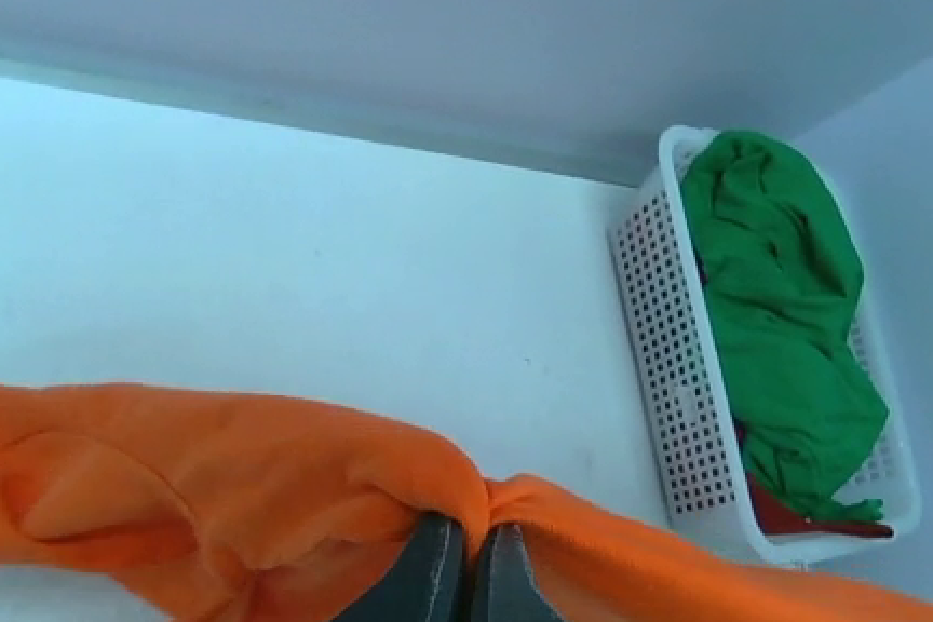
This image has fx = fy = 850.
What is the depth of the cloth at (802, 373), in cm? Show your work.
Actual size ≈ 32.8 cm
Opposite edges: (749, 132), (836, 522)
Apparent size = sqrt((836 - 749)^2 + (522 - 132)^2) = 400 px
Depth = focal length * actual size / apparent size = 850 * 32.8 / 400 = 69.7 cm
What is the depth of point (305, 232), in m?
0.567
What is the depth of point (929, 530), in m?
0.771
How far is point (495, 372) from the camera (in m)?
0.634
